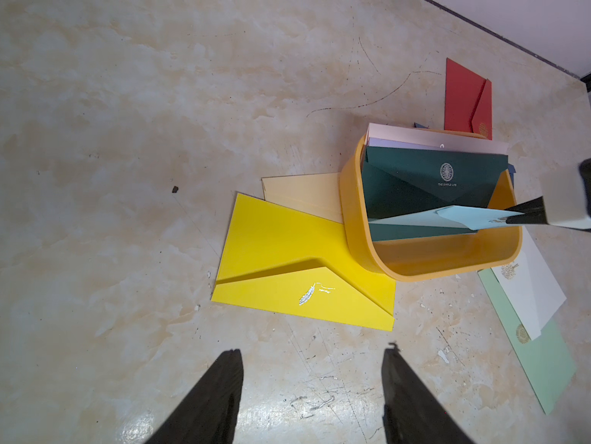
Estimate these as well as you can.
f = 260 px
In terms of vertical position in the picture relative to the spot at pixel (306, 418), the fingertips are further up.
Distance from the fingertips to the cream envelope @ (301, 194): 23.8 cm.
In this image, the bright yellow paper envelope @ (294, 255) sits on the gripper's left.
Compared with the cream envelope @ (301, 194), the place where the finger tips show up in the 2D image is lower.
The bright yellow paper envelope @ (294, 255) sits 30.1 cm from the camera.
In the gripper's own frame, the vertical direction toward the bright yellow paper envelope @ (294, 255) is down.
